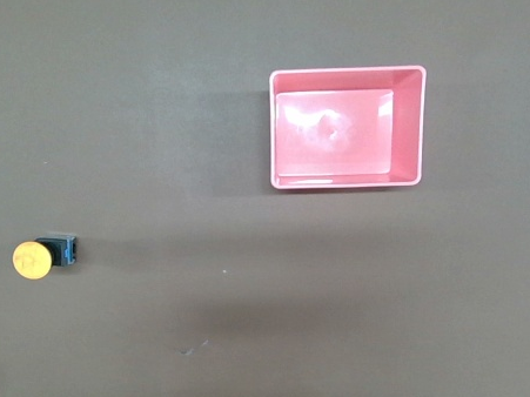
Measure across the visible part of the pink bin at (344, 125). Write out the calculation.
Physical size ≈ 15.4 cm
Opposite edges: (272, 129), (422, 125)
Size in pixels = √((422 − 272)² + (129 − 125)²) = 150 px
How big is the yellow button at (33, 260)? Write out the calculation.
Physical size ≈ 4.0 cm
Opposite edges: (13, 260), (52, 260)
Size in pixels = 52 − 13 = 39 px
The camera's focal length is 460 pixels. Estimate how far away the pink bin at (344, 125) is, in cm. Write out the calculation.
Depth = focal length × physical size / size in pixels = 460 × 15.4 / 150 = 47.2 cm
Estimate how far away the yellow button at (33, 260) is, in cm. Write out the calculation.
Depth = focal length × physical size / size in pixels = 460 × 4.0 / 39 = 47.2 cm
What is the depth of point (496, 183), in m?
0.504
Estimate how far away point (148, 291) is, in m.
0.542
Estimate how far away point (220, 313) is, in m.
0.545
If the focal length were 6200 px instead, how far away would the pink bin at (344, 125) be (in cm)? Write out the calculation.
Depth = focal length × physical size / size in pixels = 6200 × 15.4 / 150 = 636.5 cm
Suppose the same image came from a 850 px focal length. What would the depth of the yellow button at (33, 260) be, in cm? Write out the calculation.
Depth = focal length × physical size / size in pixels = 850 × 4.0 / 39 = 87.2 cm
